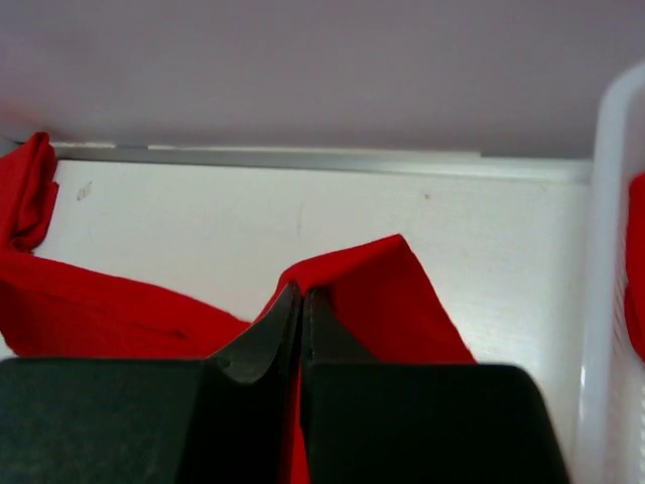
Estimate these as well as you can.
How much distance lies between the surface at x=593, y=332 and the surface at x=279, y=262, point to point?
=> Around 278 millimeters.
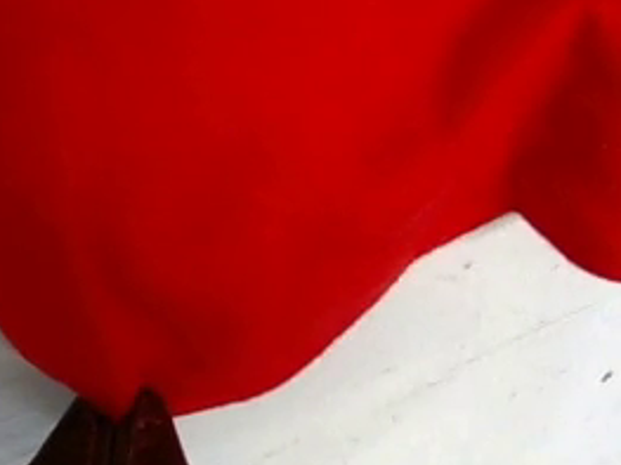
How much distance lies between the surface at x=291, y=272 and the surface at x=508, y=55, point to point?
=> Around 43 millimeters.
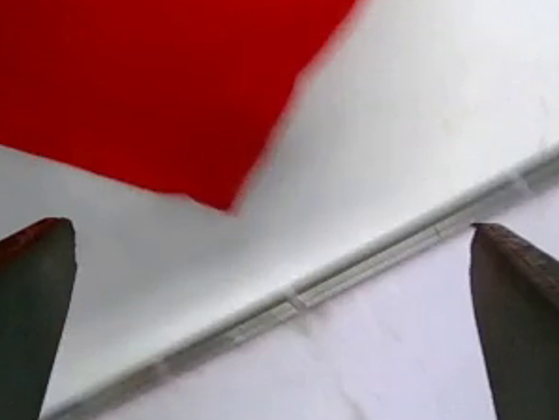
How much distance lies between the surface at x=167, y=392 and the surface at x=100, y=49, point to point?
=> Around 137 millimeters.
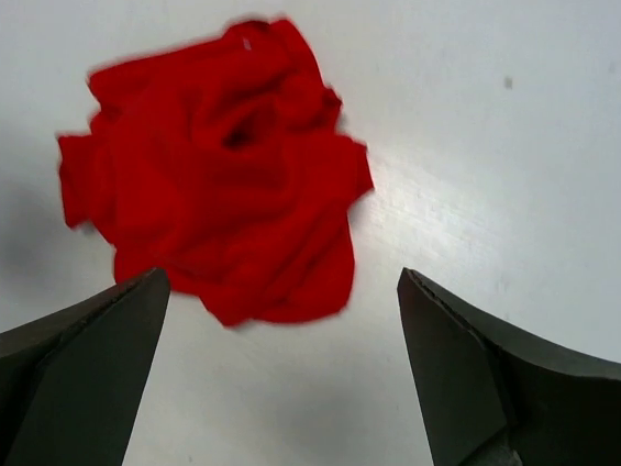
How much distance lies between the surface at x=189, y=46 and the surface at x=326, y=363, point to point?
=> Around 283 millimeters.
